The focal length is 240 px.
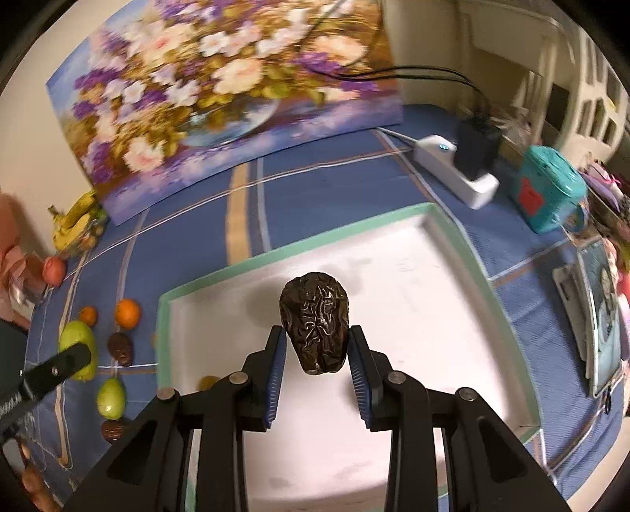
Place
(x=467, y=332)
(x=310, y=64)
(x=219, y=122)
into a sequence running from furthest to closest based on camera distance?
1. (x=219, y=122)
2. (x=310, y=64)
3. (x=467, y=332)

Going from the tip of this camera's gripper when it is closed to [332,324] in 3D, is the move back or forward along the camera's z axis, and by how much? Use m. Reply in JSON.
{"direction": "back", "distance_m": 0.018}

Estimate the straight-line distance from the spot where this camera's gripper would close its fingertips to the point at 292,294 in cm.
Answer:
3.1

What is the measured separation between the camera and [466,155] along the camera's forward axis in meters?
0.20

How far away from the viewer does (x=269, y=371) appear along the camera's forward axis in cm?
8.1

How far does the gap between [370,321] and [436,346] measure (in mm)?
60

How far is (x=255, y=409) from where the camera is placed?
6.6 centimetres

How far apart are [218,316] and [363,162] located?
0.860ft

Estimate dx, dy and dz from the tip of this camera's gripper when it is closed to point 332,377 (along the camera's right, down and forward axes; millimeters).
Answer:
(13, 47, 46)

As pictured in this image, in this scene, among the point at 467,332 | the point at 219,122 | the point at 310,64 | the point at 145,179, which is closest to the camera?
the point at 467,332

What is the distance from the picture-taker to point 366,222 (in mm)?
212

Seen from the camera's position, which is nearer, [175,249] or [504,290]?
[504,290]

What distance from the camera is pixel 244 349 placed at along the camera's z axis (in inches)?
7.91

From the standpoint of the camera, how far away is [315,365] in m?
0.11

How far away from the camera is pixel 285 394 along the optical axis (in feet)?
0.57

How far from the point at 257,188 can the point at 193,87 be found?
0.655ft

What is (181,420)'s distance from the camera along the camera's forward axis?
0.197ft

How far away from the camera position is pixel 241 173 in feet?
1.12

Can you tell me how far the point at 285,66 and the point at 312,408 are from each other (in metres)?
0.41

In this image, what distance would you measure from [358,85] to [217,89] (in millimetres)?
213

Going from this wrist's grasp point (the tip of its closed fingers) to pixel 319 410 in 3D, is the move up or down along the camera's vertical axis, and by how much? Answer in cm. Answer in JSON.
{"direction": "down", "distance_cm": 7.1}

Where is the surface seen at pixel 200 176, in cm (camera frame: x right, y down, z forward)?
(-19.2, -15.9, 35.5)

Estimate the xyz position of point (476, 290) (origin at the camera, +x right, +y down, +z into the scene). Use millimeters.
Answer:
(140, 17, 174)

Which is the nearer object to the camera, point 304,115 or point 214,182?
point 304,115

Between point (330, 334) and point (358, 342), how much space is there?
1.5 cm

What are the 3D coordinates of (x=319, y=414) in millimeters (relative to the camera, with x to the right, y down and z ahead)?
(4, 111, 162)

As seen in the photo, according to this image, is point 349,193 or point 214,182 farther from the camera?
point 214,182
